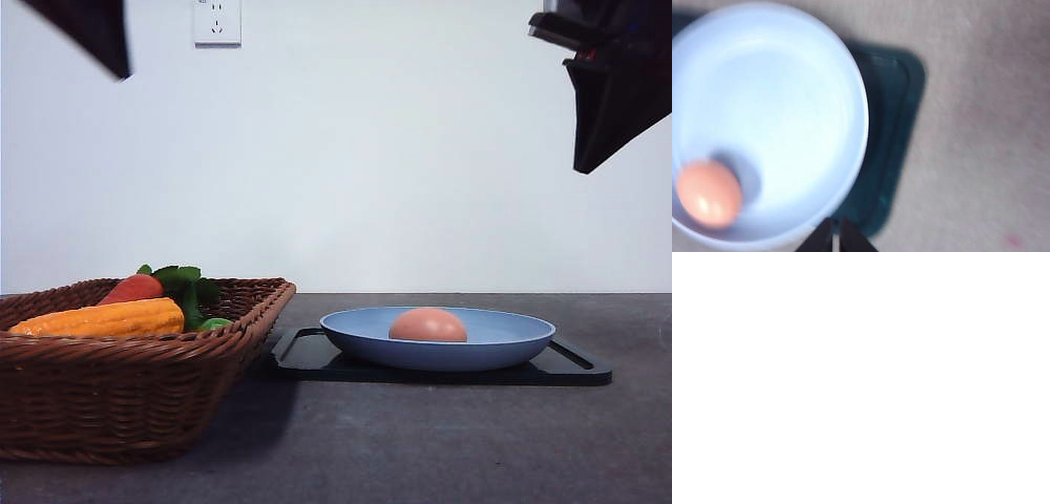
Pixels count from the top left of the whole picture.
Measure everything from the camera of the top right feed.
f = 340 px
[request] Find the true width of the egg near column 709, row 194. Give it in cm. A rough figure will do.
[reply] 4 centimeters
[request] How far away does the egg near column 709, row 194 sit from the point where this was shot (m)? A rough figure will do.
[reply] 0.25 meters
